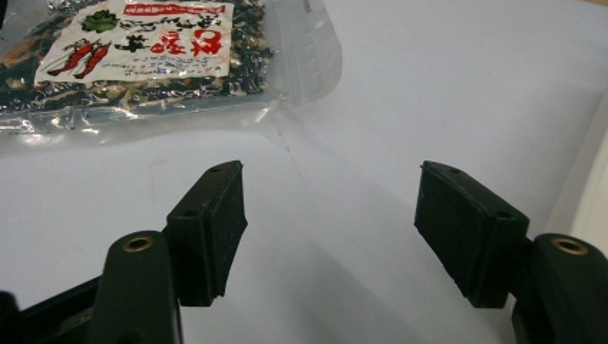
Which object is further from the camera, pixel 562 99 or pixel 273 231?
pixel 562 99

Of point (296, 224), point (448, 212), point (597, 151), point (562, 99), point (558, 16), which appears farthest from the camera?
point (558, 16)

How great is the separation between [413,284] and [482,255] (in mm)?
67

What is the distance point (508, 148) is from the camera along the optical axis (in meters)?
0.180

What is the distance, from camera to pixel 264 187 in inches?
6.46

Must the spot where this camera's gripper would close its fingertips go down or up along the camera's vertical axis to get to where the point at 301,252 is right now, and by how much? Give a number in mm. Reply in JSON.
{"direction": "down", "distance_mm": 30}

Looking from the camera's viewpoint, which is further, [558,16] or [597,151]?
[558,16]

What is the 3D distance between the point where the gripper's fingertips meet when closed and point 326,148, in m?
0.071

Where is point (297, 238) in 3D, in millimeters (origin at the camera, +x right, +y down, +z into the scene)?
(-3, 31, 146)

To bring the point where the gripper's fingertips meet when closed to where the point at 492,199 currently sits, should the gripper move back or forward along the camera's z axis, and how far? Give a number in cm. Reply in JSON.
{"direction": "back", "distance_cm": 3.7}

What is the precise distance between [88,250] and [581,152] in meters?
0.265

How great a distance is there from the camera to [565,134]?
0.614ft

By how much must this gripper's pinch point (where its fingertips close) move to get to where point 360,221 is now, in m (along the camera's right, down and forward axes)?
(0.019, 0.018, 0.039)

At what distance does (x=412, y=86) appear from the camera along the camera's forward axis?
215 millimetres

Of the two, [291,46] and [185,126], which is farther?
[291,46]

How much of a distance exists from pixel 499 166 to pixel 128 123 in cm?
22.1

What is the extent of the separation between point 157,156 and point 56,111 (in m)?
0.065

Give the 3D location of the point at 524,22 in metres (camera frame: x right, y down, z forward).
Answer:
(0.194, -0.132, 0.272)

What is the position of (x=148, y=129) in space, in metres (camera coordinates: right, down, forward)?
(-0.096, -0.026, 0.192)

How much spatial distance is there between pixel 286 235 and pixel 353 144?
6.9cm

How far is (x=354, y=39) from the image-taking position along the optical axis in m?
0.254

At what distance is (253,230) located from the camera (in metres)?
0.149

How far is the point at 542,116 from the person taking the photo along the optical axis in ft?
0.644

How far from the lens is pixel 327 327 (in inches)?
4.82

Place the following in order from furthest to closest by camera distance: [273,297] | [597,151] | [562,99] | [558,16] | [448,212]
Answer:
[558,16], [562,99], [597,151], [273,297], [448,212]

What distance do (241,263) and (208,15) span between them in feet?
0.645

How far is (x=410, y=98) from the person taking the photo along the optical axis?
8.17 inches
